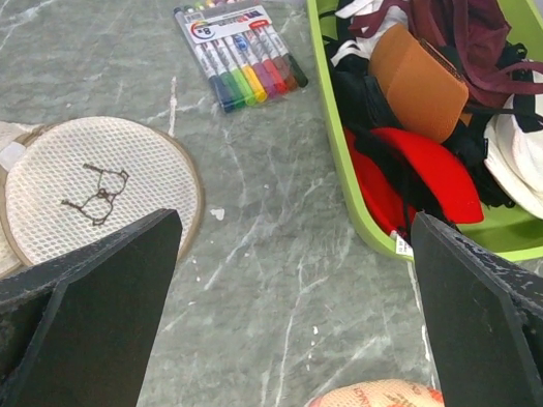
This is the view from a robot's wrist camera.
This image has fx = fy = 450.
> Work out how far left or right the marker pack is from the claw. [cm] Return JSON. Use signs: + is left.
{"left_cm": 7.0}
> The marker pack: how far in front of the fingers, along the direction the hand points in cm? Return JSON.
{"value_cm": 31.4}
